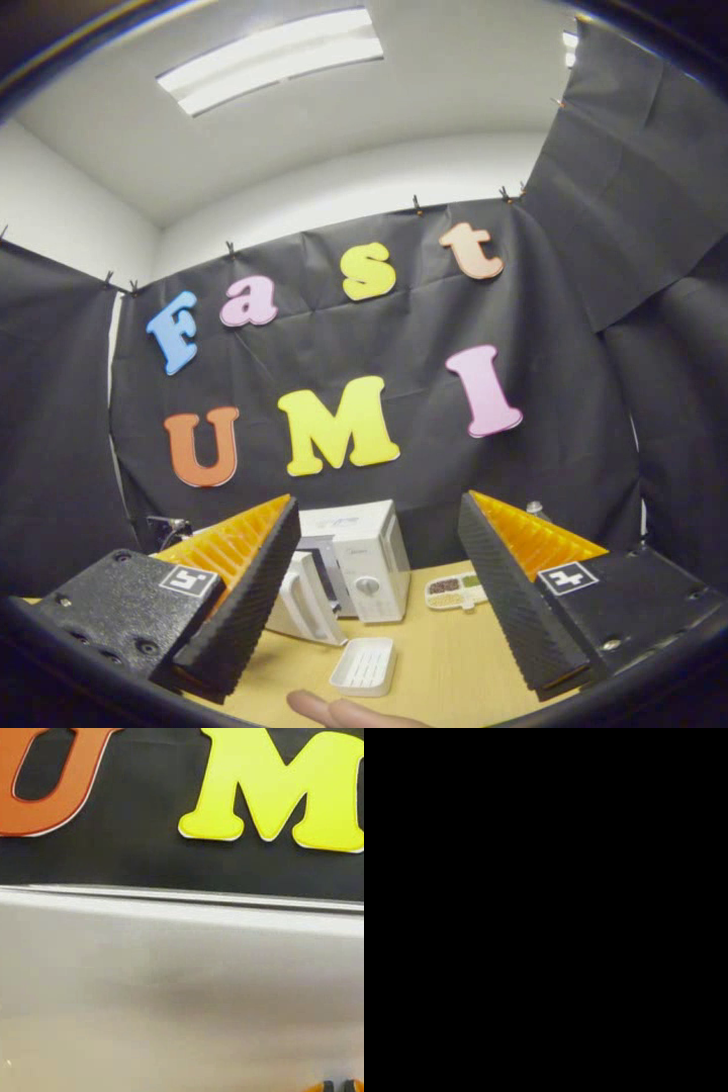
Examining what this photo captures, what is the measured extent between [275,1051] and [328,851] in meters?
0.57

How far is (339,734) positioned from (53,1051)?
760 mm

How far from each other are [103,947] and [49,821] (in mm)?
585

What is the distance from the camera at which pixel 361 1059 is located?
0.12 m

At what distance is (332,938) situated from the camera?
125 millimetres

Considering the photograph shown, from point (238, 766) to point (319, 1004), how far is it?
61.9cm

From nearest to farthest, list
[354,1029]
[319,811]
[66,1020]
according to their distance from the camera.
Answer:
[354,1029] < [66,1020] < [319,811]

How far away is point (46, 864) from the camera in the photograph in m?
0.65

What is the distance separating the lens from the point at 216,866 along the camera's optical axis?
2.101 ft

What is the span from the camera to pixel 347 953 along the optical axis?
0.12 metres

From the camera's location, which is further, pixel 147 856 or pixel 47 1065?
pixel 147 856

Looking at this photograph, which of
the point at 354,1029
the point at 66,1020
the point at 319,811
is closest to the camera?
the point at 354,1029

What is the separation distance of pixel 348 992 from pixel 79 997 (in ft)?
0.35

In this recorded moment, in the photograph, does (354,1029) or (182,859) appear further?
(182,859)

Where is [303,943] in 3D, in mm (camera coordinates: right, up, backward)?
(44, -14, -127)

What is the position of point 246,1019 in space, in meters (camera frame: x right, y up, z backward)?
(0.022, -0.046, -0.132)

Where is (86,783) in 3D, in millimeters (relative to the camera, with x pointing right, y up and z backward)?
(-201, 257, -646)

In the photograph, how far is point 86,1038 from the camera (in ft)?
0.48

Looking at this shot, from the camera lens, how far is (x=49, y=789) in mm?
646

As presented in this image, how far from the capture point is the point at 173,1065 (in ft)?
0.46

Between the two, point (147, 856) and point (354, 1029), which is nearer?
point (354, 1029)

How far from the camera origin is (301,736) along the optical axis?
0.64 metres

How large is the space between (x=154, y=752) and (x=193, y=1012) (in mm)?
637
